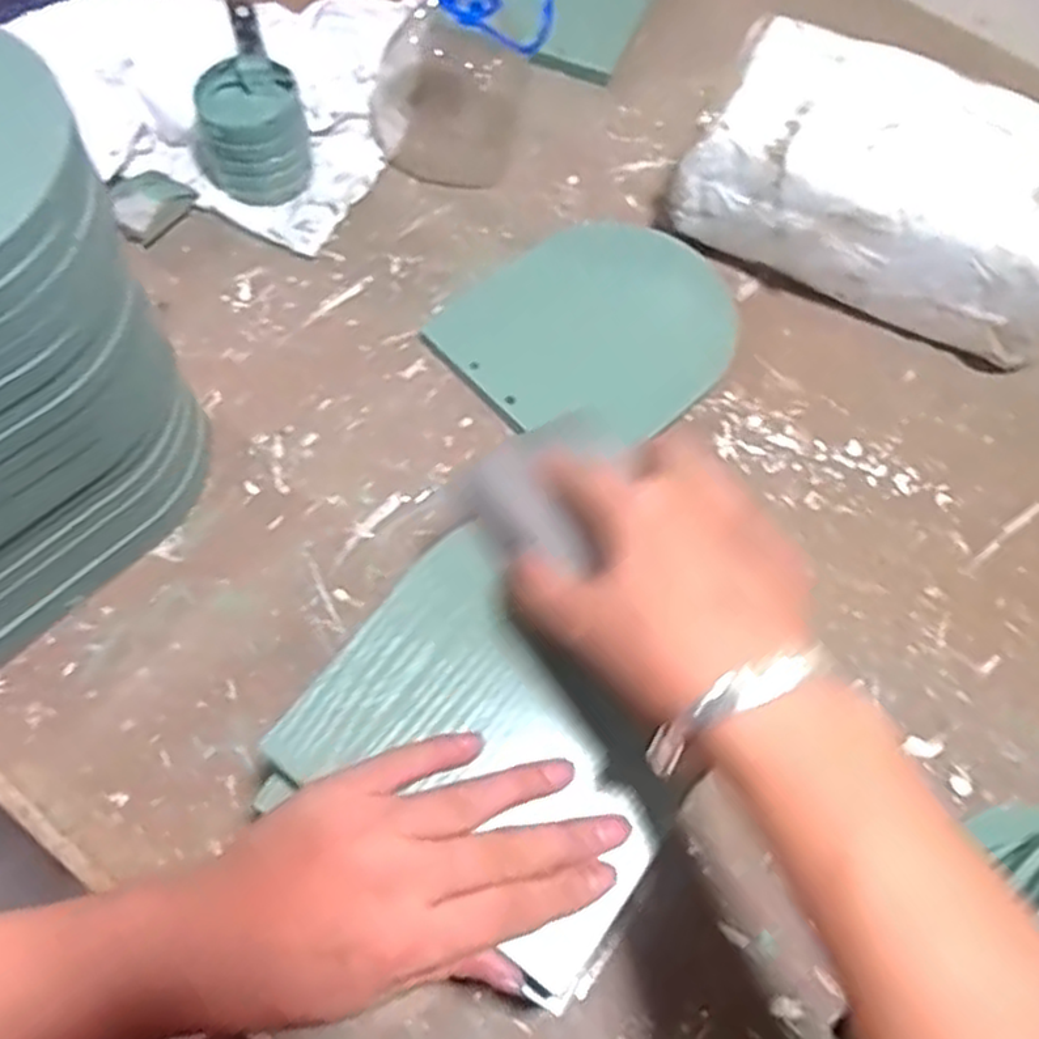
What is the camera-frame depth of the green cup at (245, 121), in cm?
55.7
